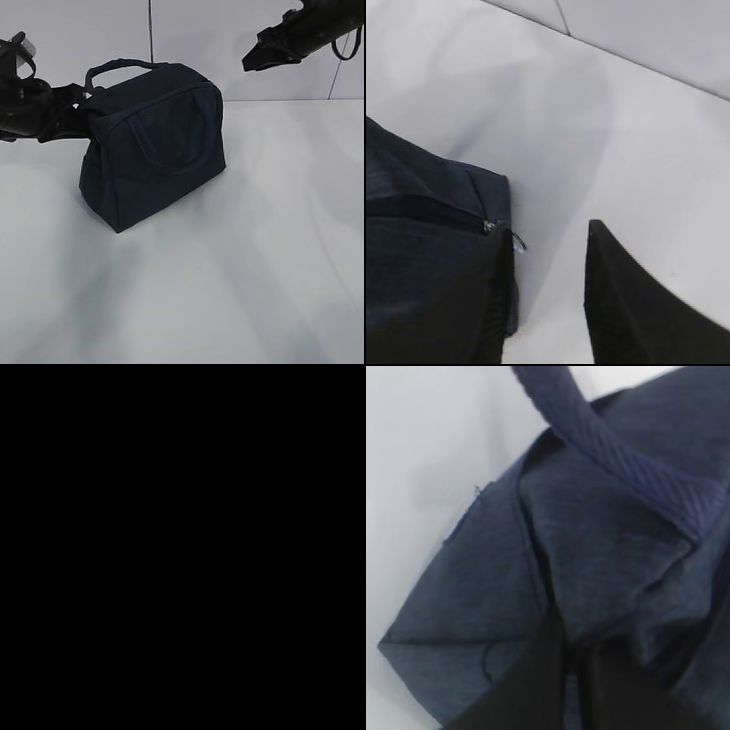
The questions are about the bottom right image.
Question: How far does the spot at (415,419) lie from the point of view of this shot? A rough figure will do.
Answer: 23 cm

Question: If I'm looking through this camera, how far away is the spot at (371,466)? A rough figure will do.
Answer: 21 cm

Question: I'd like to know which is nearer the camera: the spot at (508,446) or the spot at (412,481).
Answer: the spot at (412,481)

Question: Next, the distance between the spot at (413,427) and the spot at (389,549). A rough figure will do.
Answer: 8 cm

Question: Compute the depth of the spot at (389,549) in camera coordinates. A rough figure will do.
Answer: 21 cm

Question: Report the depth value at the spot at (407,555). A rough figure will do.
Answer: 21 cm

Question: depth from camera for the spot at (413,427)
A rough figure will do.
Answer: 23 cm

